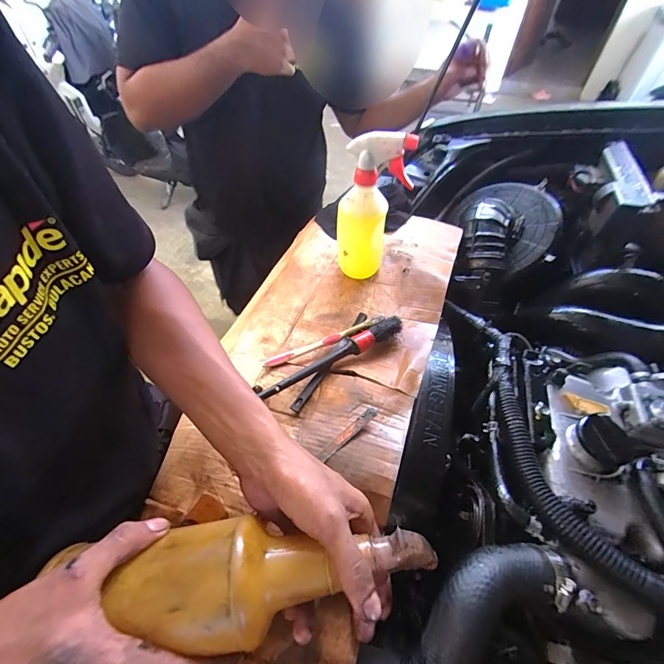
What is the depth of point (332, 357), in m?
0.440
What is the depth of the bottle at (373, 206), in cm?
50.1
